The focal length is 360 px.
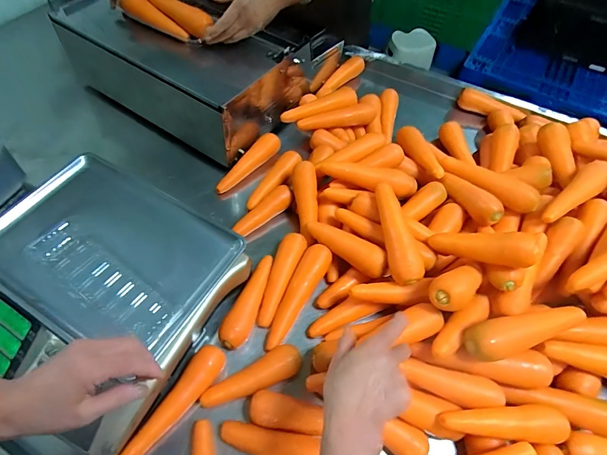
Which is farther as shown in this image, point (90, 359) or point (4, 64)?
point (4, 64)

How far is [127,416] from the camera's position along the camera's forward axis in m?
0.430

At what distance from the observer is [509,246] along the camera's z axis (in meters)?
0.522

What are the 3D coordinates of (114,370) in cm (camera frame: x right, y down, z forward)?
(-17.4, 13.1, 31.9)

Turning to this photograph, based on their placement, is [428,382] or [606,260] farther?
[606,260]

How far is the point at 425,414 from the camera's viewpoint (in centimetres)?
48.0

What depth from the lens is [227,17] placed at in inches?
25.75

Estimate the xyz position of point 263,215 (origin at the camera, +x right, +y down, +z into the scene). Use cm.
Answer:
(-7.7, -2.1, 67.9)

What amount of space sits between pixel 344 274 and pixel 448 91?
623 mm

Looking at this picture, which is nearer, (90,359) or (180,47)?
(90,359)

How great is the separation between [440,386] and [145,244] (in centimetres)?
45.8

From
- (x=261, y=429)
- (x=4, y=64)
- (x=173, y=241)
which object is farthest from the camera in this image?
(x=4, y=64)

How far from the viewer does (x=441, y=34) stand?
2473mm

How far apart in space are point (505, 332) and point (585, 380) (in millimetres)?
160

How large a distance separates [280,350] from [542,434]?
13.73 inches

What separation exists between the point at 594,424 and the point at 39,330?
29.40 inches

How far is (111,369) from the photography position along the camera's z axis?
0.316 m

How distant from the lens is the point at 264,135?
0.775 meters

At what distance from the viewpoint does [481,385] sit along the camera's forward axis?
51.3 cm

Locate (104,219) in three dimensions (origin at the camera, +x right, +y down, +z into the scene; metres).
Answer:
(-0.306, -0.012, 0.535)

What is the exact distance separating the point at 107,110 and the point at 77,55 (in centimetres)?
13.5

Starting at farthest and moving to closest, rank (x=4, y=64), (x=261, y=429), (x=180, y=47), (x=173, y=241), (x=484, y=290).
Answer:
(x=4, y=64) → (x=180, y=47) → (x=484, y=290) → (x=173, y=241) → (x=261, y=429)

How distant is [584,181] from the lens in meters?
0.654
